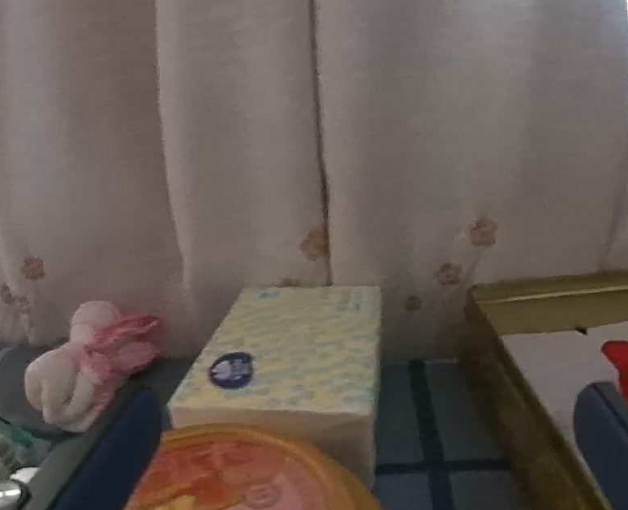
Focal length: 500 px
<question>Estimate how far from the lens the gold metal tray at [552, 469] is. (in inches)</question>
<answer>about 6.8 in</answer>
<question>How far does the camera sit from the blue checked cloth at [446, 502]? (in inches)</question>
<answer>about 8.1 in</answer>
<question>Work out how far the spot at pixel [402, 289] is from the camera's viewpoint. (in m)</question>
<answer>about 0.321 m</answer>
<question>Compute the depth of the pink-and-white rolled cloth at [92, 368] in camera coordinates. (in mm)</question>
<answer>about 261 mm</answer>
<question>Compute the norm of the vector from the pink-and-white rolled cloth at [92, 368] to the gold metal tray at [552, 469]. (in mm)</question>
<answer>about 242 mm</answer>
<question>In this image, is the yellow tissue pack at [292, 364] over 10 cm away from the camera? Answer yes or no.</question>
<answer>yes</answer>
